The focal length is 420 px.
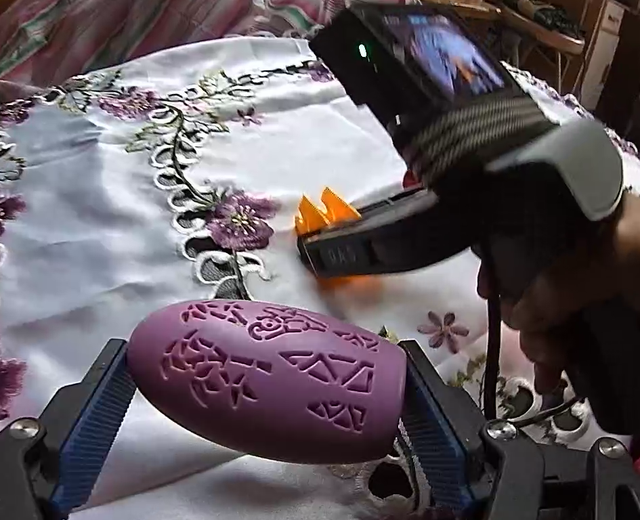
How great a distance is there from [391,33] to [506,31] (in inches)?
69.82

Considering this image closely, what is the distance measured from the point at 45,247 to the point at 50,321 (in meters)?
0.064

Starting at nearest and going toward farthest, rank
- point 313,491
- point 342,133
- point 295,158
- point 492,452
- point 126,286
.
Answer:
point 492,452 < point 313,491 < point 126,286 < point 295,158 < point 342,133

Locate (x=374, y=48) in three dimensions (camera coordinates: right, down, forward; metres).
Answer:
(0.021, -0.075, 0.135)

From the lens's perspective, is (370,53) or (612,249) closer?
(612,249)

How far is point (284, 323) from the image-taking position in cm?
10.5

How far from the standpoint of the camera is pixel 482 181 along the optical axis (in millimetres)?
122

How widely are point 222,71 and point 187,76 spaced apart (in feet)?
0.138

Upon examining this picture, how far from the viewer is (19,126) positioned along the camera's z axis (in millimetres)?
325

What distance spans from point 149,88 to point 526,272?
418 millimetres

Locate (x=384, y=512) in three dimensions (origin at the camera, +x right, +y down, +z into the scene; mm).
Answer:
(31, 108, 153)

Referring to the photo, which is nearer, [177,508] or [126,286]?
[177,508]

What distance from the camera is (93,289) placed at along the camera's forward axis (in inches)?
8.40

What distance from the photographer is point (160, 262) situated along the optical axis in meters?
0.237

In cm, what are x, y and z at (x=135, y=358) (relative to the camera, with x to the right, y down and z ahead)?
(-4.8, 2.7, 10.0)

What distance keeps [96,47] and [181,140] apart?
0.375 meters

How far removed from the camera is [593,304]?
129mm

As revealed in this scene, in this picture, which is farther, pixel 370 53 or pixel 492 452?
pixel 370 53

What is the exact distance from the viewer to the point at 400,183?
33.0 centimetres

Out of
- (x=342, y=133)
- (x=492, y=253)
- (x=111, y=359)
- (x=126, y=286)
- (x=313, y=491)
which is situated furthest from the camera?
(x=342, y=133)

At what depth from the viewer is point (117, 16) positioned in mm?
515

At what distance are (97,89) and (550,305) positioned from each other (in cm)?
46.5

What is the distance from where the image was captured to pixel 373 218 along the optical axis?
15.8 cm
